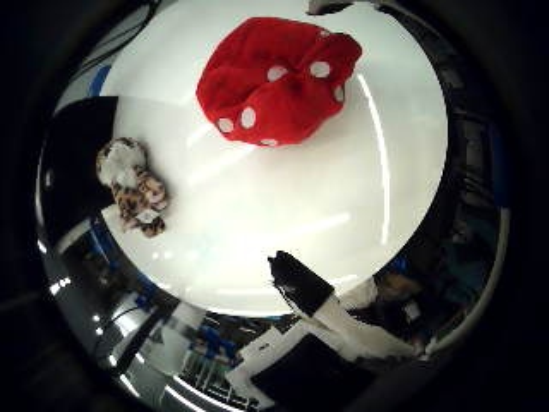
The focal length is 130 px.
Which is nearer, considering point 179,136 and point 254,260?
point 179,136

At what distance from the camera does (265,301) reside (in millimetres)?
198

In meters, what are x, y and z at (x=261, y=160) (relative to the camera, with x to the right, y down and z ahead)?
(-0.010, -0.039, 0.115)

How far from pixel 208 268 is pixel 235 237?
0.100 metres

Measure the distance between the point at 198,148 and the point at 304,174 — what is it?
0.113 metres

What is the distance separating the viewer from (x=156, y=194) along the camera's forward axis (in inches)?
4.68

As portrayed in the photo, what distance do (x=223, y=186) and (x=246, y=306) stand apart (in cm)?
24.8

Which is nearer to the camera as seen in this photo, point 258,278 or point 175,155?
point 175,155

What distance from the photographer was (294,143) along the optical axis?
0.076 m

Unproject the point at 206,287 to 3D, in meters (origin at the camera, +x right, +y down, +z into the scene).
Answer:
(-0.137, 0.175, 0.218)

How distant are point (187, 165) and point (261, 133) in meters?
0.113

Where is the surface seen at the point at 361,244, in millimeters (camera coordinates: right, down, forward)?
(104, 49, 129)

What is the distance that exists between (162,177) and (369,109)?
251 mm

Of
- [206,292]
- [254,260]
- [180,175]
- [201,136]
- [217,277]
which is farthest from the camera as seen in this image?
[206,292]

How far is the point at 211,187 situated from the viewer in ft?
0.440

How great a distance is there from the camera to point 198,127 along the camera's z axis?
0.111 meters

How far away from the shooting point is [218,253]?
6.70 inches

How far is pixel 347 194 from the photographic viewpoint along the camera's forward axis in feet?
0.372

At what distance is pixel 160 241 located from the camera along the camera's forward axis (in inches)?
7.64

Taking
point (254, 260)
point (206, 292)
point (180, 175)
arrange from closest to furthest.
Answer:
1. point (180, 175)
2. point (254, 260)
3. point (206, 292)

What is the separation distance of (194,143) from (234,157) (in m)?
0.051

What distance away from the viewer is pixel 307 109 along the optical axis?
5.2 centimetres

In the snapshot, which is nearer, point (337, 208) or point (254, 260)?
point (337, 208)
